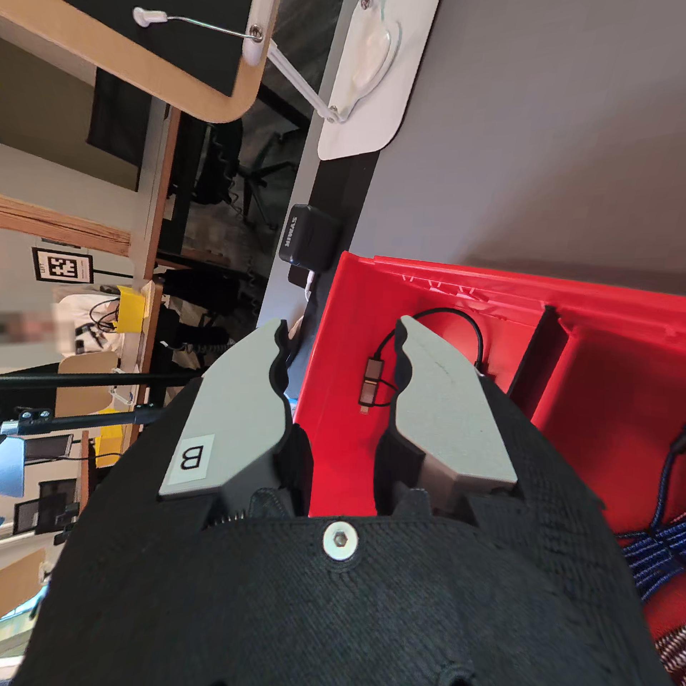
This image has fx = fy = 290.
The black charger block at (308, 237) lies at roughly 36.6 centimeters from the camera.
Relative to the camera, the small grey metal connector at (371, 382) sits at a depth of 27.9 centimeters.
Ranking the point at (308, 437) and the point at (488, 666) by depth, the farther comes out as the point at (308, 437).
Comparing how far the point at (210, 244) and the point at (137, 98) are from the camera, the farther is the point at (210, 244).
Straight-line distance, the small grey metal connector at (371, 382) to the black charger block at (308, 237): 20.6 centimeters.
